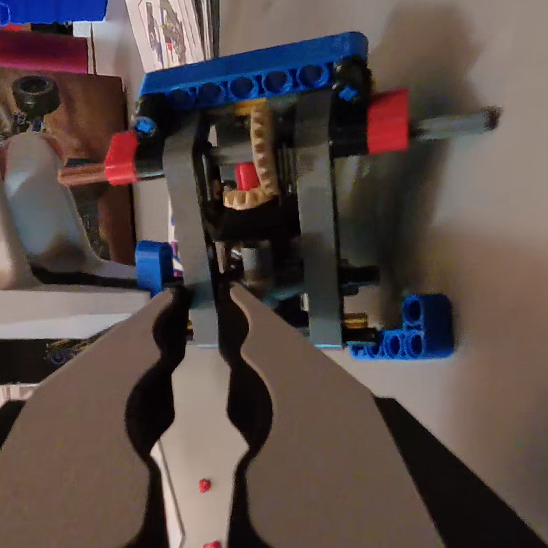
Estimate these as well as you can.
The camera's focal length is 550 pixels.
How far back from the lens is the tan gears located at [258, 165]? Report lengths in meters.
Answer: 0.135 m
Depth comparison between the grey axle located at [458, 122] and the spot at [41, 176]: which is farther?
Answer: the spot at [41, 176]
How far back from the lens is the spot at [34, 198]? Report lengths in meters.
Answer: 0.183 m
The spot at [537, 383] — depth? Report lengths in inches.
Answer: 4.5 in
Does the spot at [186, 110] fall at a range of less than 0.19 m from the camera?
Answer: yes
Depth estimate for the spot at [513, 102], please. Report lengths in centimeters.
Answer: 12.3 cm
